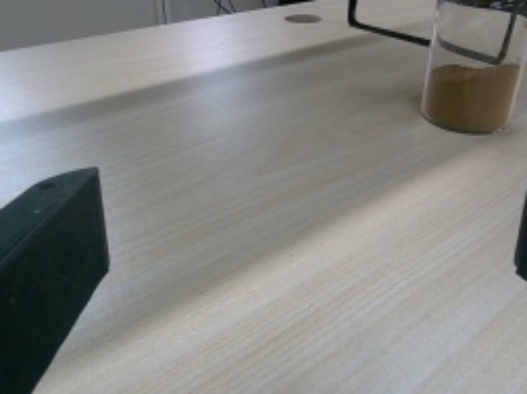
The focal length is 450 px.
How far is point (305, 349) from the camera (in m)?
0.153
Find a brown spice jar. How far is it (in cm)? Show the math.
Pixel: (469, 92)
Opposite edges: (471, 67), (471, 132)
Size in the image = 132 - 67 = 65 px
Real size ≈ 4.2 cm
Depth = focal length × real size / size in the image = 450 × 4.2 / 65 = 29.1 cm
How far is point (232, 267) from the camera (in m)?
0.187
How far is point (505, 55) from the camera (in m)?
0.267
